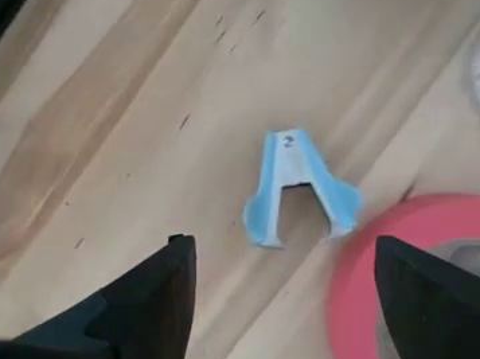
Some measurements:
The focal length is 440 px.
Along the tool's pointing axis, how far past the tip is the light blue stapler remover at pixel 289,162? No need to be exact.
9 cm.
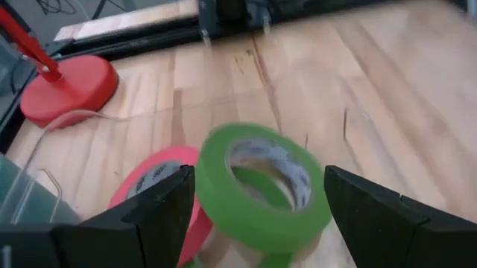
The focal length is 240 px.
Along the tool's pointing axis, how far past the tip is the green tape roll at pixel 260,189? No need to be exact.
10 cm.
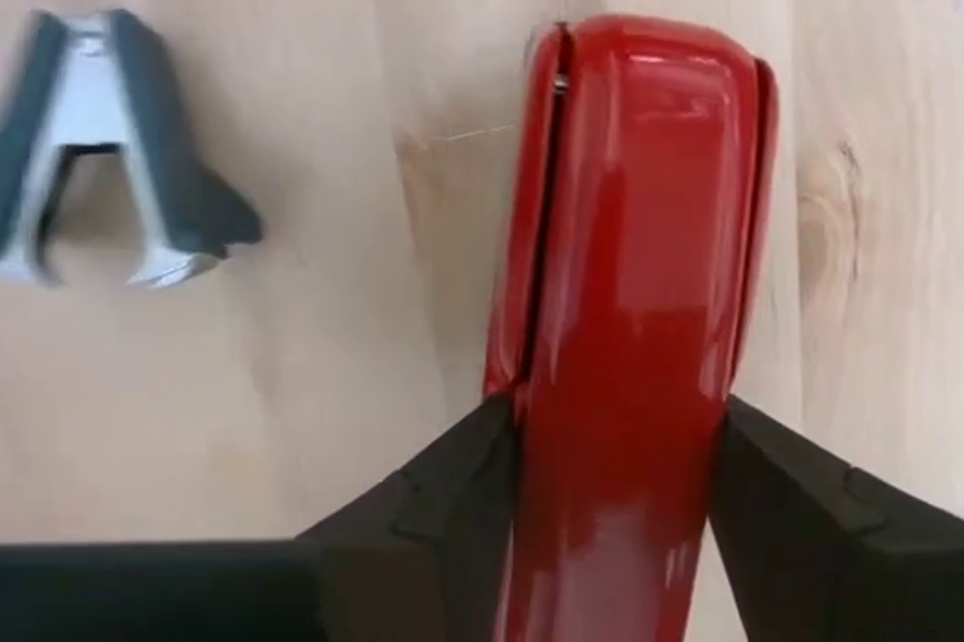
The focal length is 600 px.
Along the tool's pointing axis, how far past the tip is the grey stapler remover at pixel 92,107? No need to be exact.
3 cm.
